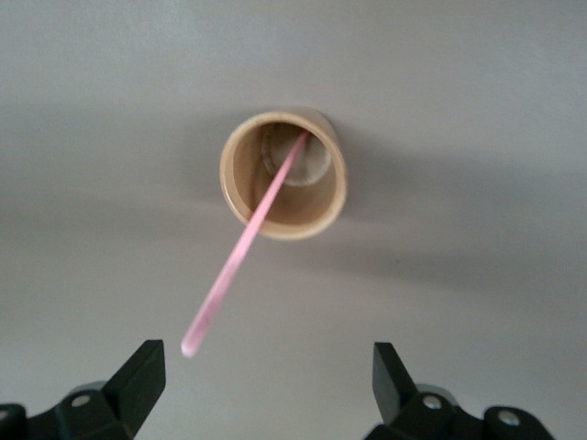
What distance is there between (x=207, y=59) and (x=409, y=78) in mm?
183

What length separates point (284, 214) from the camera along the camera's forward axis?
0.895ft

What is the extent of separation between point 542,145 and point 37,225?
530 millimetres

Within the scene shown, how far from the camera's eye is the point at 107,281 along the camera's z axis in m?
0.414

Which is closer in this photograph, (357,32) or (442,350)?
(357,32)

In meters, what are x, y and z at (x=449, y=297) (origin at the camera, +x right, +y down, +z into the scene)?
(0.170, 0.084, 0.390)

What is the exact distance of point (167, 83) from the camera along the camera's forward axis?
33.2 cm

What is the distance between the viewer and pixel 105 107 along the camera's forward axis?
0.344m

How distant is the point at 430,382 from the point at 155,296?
0.349m

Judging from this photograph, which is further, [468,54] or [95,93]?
[95,93]

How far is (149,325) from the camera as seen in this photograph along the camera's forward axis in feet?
1.419

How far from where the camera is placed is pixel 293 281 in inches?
15.62

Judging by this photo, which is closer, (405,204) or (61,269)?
(405,204)

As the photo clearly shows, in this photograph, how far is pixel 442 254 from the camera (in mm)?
373

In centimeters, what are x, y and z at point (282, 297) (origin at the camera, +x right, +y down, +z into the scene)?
(-1.5, 8.7, 40.5)

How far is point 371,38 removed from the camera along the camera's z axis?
1.006 ft

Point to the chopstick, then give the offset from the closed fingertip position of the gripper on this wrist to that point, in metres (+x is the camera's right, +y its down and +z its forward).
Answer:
(246, 236), offset (-0.021, -0.050, 0.064)

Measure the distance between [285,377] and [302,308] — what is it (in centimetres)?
10.5
